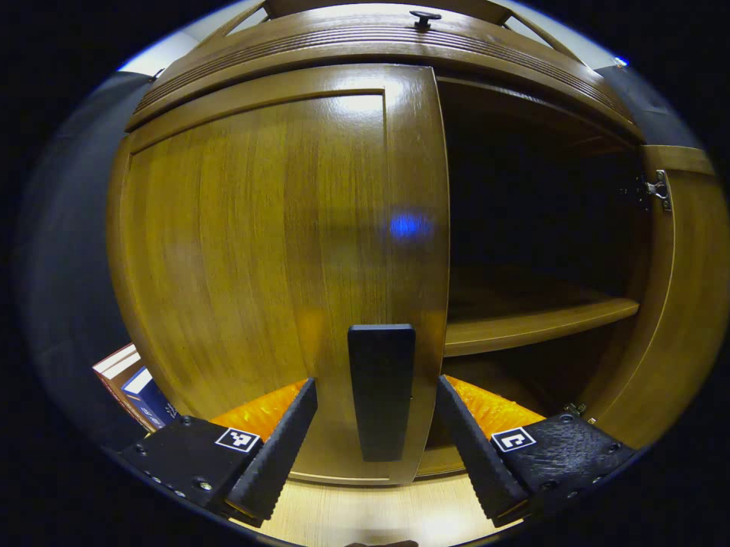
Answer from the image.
1. distance the shelf at pixel [537, 320] and the surface at [192, 289]
A rough figure will do.
Roughly 10 inches.
2. What's the range from the camera to the shelf at pixel [537, 320]? A rough figure will do.
It's roughly 6 inches from the lens.
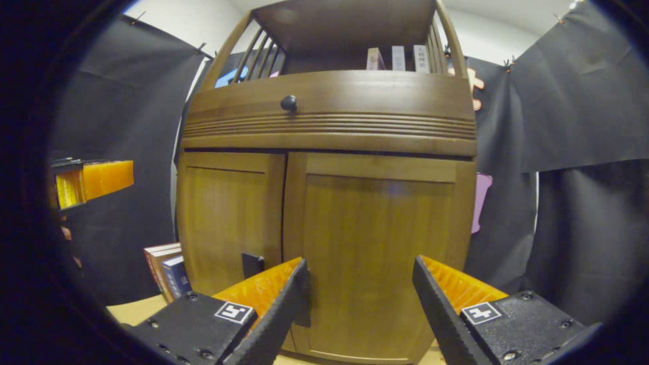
3. distance the surface at [238, 122] and the dark handles at pixel [252, 264]
A rough figure will do.
Roughly 10 inches.
4. What's the range from the camera to the dark handles at pixel [252, 264]? A rough figure will do.
It's roughly 11 inches from the lens.
